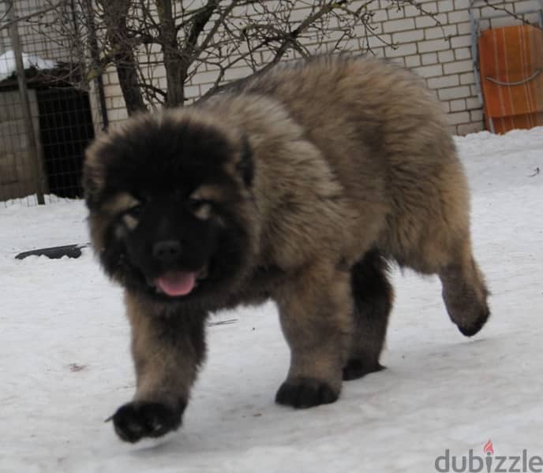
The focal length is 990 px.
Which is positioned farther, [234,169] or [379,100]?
[379,100]

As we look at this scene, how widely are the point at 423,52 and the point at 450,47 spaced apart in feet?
1.39

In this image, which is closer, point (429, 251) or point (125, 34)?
point (429, 251)

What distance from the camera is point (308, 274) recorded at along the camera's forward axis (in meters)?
3.76

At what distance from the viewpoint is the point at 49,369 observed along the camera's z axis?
518 centimetres

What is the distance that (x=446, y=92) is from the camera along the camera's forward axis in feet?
50.7

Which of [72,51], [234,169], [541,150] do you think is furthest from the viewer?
[541,150]

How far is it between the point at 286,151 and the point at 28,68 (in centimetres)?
1141

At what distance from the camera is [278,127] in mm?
3930

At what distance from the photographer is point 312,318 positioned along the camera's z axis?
3762 mm

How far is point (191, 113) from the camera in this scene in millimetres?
3729

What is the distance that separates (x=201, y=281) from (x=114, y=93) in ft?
39.5

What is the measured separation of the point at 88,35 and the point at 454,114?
300 inches

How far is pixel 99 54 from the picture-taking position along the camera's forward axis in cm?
1012

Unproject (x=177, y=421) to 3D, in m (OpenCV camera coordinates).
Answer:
(-0.33, 0.65, 3.51)

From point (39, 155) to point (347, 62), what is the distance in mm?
10442

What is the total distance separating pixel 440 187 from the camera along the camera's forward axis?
174 inches

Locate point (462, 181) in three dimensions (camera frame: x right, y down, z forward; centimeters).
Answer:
(88, -25, 455)

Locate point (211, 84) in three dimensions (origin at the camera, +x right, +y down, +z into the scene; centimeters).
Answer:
(-91, -233, 1524)

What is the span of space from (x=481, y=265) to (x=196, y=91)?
908 cm

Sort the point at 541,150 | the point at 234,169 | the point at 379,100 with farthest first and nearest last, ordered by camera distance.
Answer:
the point at 541,150, the point at 379,100, the point at 234,169

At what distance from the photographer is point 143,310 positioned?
12.2 ft

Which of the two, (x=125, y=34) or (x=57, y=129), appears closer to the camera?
(x=125, y=34)
